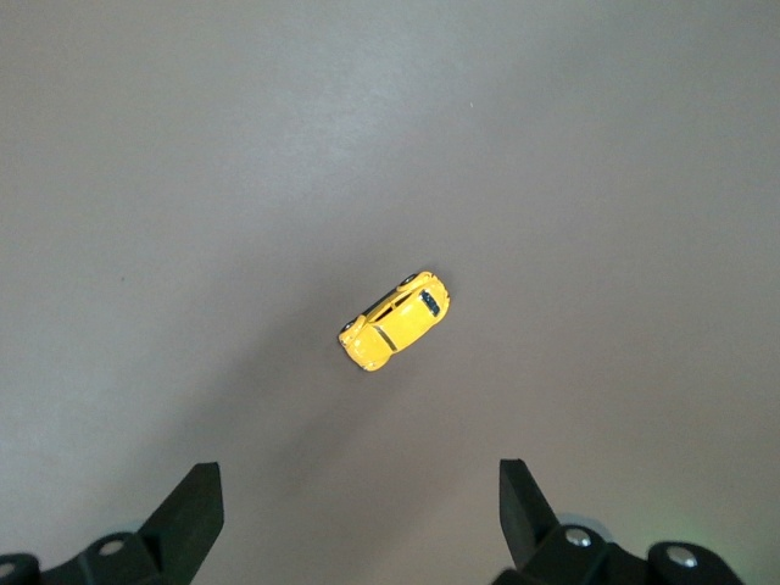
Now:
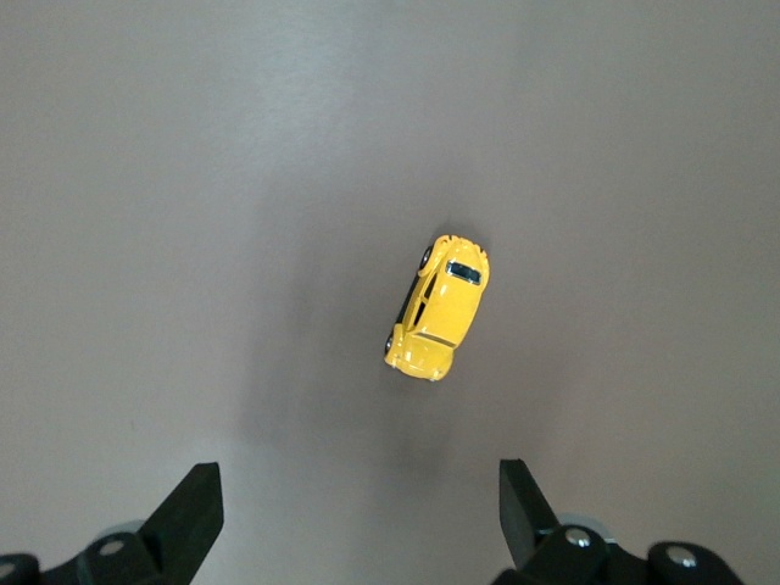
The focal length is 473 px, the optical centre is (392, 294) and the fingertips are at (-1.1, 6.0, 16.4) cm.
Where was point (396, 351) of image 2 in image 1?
[351, 334]
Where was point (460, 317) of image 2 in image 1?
[410, 332]
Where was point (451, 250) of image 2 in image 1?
[428, 283]
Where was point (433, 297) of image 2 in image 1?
[399, 309]
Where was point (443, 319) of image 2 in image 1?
[398, 327]
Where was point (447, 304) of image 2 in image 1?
[407, 318]
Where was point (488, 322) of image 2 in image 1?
[430, 339]
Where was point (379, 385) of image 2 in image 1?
[323, 353]
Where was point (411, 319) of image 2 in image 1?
[375, 316]
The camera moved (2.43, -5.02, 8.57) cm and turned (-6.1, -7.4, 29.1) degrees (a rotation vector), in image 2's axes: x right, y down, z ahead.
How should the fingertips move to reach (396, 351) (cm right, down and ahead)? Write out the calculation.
Same point in image 1: (351, 334)
Lens distortion: small
Without the rotation = (351, 334) rotated by (6.1, 7.4, -29.1) degrees = (422, 285)
Parallax in y = 285 − 351 = -66 px
Pixels from centre = 285 − 294 = -9 px
Depth = (focal length × move down − pixels from centre × move ahead) / parallax = (473 × (-5.02) − (-9) × 8.57) / (-66) = (-2374.46 − (-77.13)) / (-66) = -2297.33 / (-66) = 34.8 cm
Right of the camera = (x − centre x) × depth / focal length = (396 − 392) × 34.8 / 473 = 0.3 cm
Down from the camera = (y − centre y) × depth / focal length = (351 − 294) × 34.8 / 473 = 4.2 cm
From the fingertips = (right, down, depth) − fingertips = (0.3, 4.2, 34.8) − (-1.1, 6.0, 16.4) = (1.4, -1.8, 18.4) cm
Between the fingers? no
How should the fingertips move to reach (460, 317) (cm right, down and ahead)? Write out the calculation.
Same point in image 1: (410, 332)
Lens distortion: small
Without the rotation = (410, 332) rotated by (6.1, 7.4, -29.1) degrees = (473, 255)
Parallax in y = 255 − 317 = -62 px
Pixels from centre = 255 − 294 = -39 px
Depth = (focal length × move down − pixels from centre × move ahead) / parallax = (473 × (-5.02) − (-39) × 8.57) / (-62) = (-2374.46 − (-334.23)) / (-62) = -2040.23 / (-62) = 32.9 cm
Right of the camera = (x − centre x) × depth / focal length = (460 − 392) × 32.9 / 473 = 4.7 cm
Down from the camera = (y − centre y) × depth / focal length = (317 − 294) × 32.9 / 473 = 1.6 cm
From the fingertips = (right, down, depth) − fingertips = (4.7, 1.6, 32.9) − (-1.1, 6.0, 16.4) = (5.8, -4.4, 16.5) cm
Between the fingers? no
